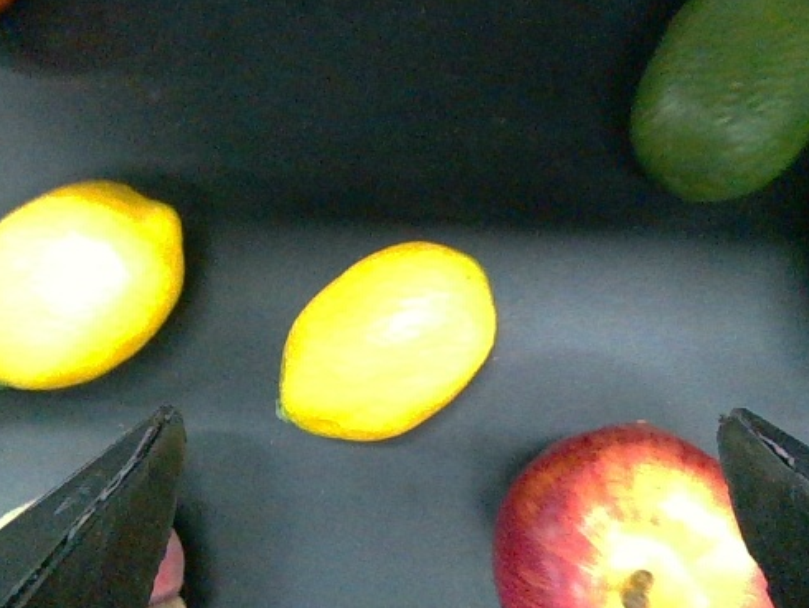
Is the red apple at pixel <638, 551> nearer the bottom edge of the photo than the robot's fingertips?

Yes

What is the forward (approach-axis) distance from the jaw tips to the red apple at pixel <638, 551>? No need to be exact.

4 centimeters

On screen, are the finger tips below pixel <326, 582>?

No

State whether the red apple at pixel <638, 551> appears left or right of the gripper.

Right

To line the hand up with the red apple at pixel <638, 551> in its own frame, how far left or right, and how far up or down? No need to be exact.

Right 6 centimeters, down 7 centimeters

